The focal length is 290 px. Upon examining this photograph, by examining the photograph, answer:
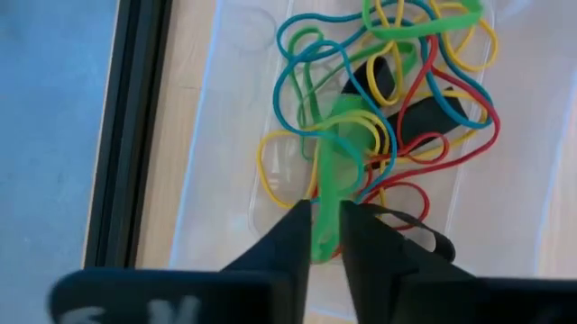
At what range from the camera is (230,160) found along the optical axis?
179mm

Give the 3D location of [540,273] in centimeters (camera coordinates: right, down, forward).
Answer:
(14.4, 6.2, 16.7)

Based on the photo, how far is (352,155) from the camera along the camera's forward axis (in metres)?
0.143

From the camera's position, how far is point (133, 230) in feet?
0.600

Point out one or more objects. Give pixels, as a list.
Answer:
- green rubber band (341,148)

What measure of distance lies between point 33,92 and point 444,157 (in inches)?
10.03

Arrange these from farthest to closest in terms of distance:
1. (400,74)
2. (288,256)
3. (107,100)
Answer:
(107,100), (400,74), (288,256)

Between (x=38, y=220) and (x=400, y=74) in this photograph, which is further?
(x=38, y=220)

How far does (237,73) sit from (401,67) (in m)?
0.095

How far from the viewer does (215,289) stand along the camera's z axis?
0.035m

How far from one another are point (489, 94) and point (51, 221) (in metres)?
0.279

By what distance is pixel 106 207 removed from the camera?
0.176m

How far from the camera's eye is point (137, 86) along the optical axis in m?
0.176

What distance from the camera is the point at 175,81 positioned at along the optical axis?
0.181m

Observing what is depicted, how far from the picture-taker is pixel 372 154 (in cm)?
14.6

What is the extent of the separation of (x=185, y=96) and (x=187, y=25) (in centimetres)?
4.4

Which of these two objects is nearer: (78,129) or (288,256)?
(288,256)

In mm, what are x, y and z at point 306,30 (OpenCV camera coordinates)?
(9, -80, 173)
